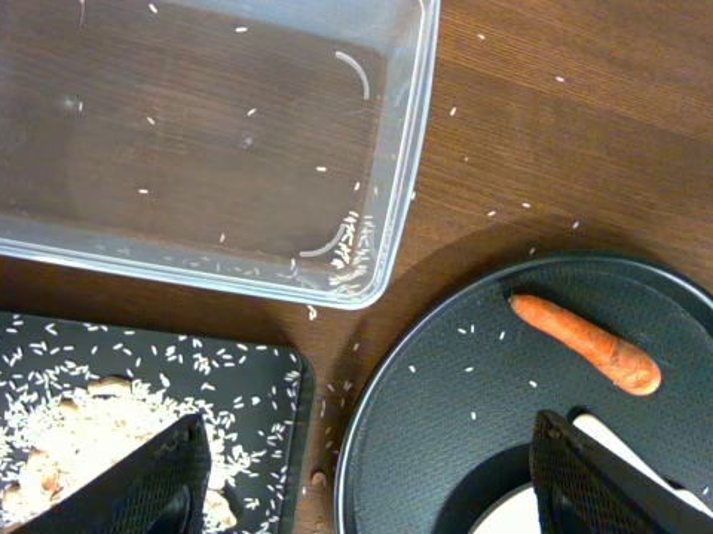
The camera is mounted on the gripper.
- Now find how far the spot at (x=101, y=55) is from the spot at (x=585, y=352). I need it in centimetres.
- about 39.7 centimetres
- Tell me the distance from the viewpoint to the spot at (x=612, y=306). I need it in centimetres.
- about 36.9 centimetres
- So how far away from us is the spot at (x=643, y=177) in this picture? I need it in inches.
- about 14.6 inches
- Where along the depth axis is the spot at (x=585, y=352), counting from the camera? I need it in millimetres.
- about 348 millimetres
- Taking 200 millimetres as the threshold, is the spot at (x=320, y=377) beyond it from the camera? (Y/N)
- Y
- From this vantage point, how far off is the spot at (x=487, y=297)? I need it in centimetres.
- about 35.9 centimetres
